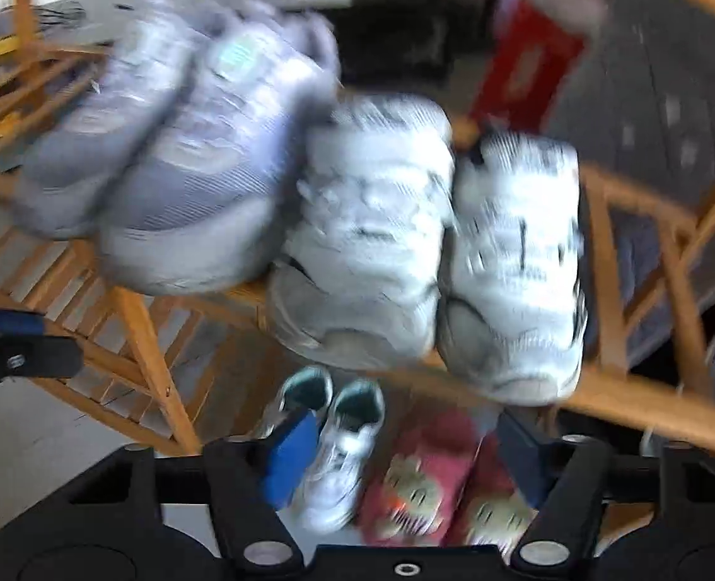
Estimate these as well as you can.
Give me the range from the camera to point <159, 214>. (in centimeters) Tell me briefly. Point <159, 214> sits 18cm from the camera.
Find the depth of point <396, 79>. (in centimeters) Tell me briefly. Seen from the camera, point <396, 79> lies at a depth of 127cm.
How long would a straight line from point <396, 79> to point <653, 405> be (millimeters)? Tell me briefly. Point <653, 405> lies at a distance from point <396, 79> of about 1262mm.
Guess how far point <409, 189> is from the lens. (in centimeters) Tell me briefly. The range from the camera to point <409, 189> is 19cm.
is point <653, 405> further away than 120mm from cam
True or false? true
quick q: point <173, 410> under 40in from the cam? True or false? true
